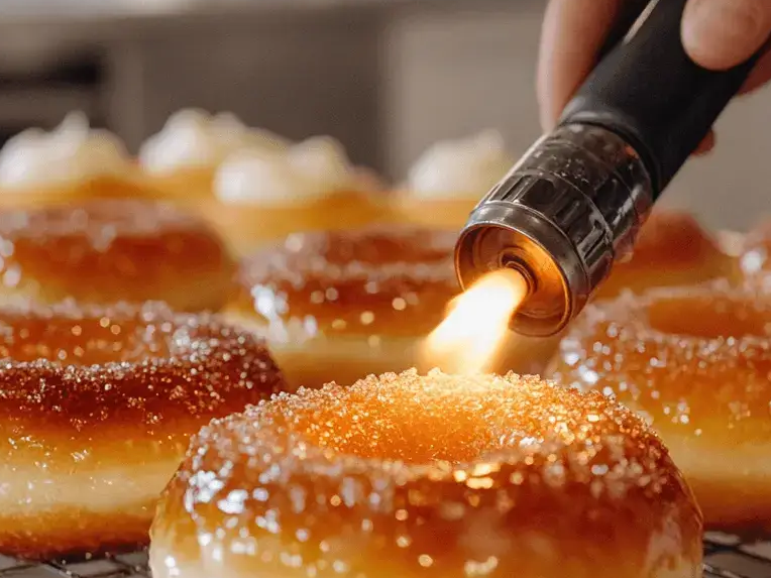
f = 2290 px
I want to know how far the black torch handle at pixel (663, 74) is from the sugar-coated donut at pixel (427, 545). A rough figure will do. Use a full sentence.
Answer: A string stretched from the black torch handle at pixel (663, 74) to the sugar-coated donut at pixel (427, 545) would measure 125 millimetres.
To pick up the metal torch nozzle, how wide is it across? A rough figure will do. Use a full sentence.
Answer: The width of the metal torch nozzle is 26 millimetres.
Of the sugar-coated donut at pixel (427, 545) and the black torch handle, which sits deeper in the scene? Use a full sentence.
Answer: Of the sugar-coated donut at pixel (427, 545) and the black torch handle, the one farther from the camera is the black torch handle.
